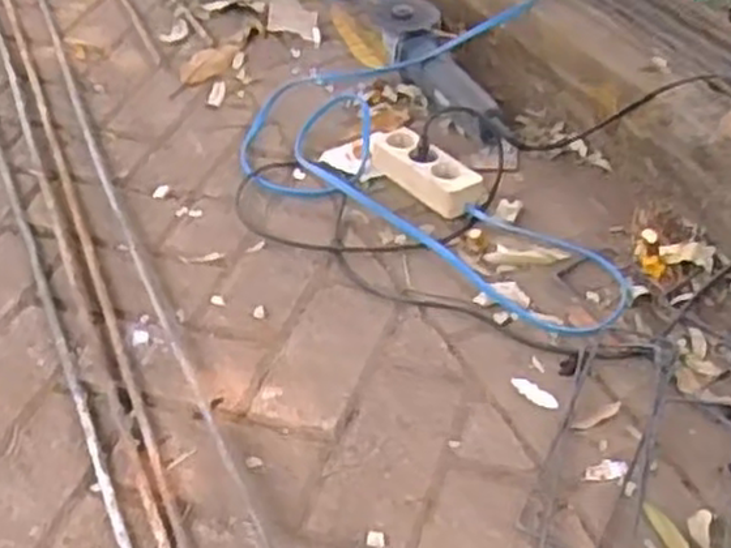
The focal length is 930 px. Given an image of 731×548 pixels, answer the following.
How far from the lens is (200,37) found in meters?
1.398

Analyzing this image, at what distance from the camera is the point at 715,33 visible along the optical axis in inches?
41.83

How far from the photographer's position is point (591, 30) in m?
1.106

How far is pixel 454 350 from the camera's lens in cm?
93.2

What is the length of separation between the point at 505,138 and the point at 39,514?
2.118 ft

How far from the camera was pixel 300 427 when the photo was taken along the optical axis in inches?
34.68

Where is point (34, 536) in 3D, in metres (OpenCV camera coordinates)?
(-0.287, 0.228, 0.824)

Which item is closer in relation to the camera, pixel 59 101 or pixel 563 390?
pixel 563 390

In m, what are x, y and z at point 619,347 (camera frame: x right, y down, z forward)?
(0.244, 0.071, 0.888)

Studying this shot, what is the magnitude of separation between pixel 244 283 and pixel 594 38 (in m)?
0.502

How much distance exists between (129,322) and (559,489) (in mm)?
477

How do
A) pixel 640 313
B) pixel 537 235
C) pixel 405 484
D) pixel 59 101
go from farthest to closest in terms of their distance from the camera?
pixel 59 101, pixel 537 235, pixel 640 313, pixel 405 484

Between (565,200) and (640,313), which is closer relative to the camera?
(640,313)

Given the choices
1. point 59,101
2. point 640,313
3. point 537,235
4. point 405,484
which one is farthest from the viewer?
point 59,101

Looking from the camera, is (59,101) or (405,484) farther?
(59,101)

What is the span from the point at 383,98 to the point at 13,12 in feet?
2.168

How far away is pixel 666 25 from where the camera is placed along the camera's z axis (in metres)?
1.089

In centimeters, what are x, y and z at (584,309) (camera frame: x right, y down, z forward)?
(22.1, 3.6, 93.5)

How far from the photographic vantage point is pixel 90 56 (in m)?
1.397

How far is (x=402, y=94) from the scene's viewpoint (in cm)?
122.8

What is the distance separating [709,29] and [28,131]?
877mm

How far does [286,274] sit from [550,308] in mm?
292

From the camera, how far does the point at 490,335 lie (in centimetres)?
94.5
